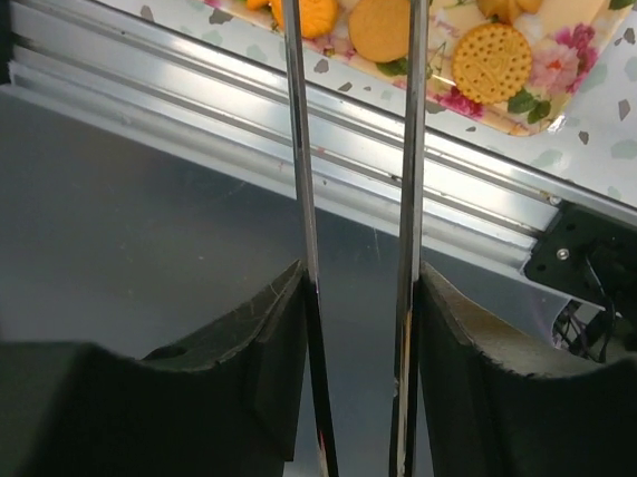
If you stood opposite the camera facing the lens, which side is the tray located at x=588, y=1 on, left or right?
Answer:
left
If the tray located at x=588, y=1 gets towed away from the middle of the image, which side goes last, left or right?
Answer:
left
